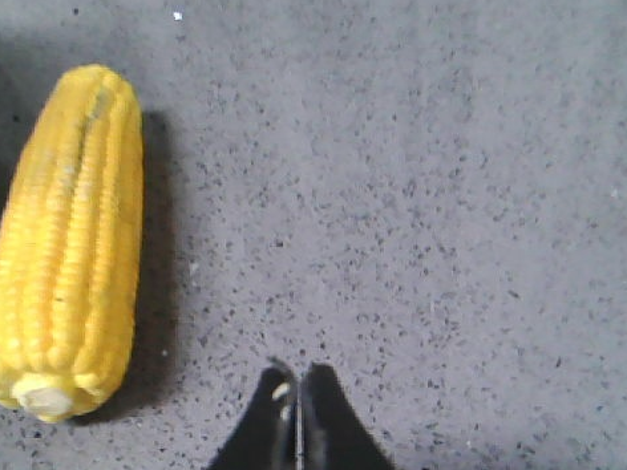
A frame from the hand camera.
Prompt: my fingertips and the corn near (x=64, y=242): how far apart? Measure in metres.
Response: 0.126 m.

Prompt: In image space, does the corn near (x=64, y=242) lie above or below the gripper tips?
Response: Above.

